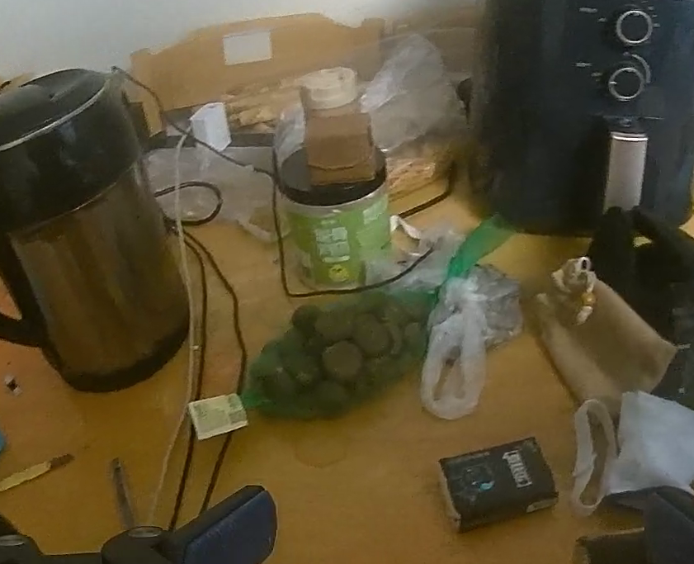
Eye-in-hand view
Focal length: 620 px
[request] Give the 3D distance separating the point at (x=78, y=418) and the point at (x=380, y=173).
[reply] 33.8 centimeters.
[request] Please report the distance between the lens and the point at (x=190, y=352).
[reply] 53.8 centimeters.
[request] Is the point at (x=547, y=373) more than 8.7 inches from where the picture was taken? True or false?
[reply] True.
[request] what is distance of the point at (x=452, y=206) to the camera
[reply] 66.1 centimeters.
